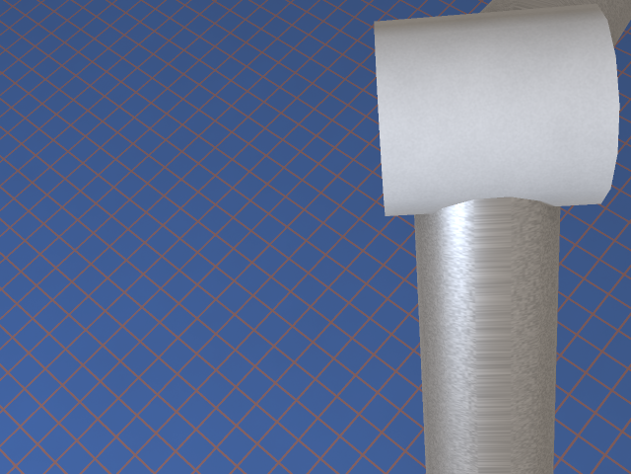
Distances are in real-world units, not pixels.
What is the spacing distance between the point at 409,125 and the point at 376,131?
1.394 feet

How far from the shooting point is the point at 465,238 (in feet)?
0.792

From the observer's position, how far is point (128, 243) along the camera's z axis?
61.7 cm

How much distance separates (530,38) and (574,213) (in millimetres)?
388

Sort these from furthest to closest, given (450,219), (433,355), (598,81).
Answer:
1. (433,355)
2. (450,219)
3. (598,81)

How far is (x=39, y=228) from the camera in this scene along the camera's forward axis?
63.2 centimetres

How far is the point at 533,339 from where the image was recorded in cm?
25.5

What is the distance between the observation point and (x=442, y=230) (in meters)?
0.245

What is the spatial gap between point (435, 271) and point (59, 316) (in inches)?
15.79

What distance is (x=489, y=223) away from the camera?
23.8 centimetres

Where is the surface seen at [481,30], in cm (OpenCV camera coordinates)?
(4.3, -5.3, 22.7)

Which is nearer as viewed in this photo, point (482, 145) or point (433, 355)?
point (482, 145)

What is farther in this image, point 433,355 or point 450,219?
point 433,355

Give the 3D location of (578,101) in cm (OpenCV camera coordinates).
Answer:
(6.5, -3.4, 21.8)

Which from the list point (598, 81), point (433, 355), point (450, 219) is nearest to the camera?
point (598, 81)

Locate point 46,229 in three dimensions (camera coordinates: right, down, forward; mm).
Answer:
(-194, -5, 630)

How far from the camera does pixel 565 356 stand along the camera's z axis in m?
0.540

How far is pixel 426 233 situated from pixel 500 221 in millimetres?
23

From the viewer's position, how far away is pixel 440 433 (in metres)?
0.276

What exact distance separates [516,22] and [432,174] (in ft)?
0.149

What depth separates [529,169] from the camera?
22.6 centimetres
